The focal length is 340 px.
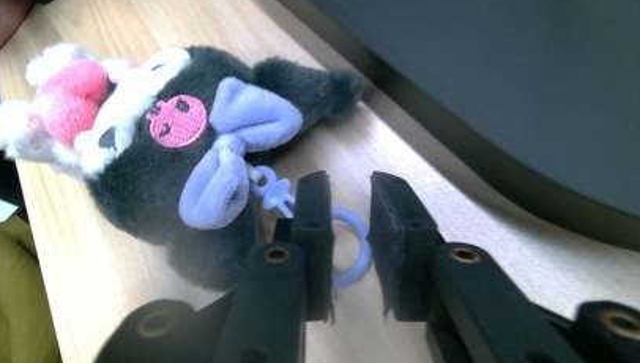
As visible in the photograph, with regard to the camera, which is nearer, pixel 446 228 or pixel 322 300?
pixel 322 300

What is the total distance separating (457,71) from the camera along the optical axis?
12.9 cm

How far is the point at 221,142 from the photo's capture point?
0.111 m

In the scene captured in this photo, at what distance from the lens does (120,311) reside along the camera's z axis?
0.144 m

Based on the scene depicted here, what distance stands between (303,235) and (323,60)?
0.104m

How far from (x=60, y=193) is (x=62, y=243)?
29 millimetres

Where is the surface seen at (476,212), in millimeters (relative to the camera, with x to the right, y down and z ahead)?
(52, 10, 112)

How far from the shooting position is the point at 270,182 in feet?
0.342

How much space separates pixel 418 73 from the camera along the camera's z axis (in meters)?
0.134

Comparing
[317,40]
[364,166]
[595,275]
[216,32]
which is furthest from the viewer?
[216,32]

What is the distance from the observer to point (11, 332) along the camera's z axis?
0.675 ft

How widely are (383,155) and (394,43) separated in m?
0.050

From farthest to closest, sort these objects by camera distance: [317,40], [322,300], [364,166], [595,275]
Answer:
[317,40]
[364,166]
[595,275]
[322,300]

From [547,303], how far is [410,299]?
53 millimetres

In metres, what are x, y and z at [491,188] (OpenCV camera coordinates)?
(0.057, 0.002, 0.113)

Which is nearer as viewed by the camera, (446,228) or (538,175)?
(538,175)

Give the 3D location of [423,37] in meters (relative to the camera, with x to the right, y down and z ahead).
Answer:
(0.042, -0.059, 0.139)

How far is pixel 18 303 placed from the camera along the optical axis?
216 millimetres

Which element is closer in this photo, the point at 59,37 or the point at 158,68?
the point at 158,68

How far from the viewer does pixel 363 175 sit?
0.128 metres

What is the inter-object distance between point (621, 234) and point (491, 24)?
0.087m

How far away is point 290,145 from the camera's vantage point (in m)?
0.143
